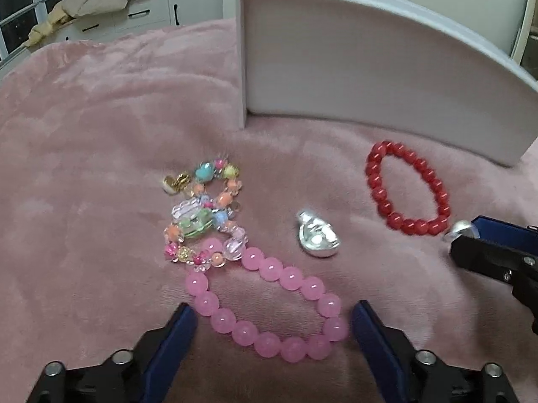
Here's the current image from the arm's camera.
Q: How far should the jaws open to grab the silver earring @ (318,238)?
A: approximately 23 mm
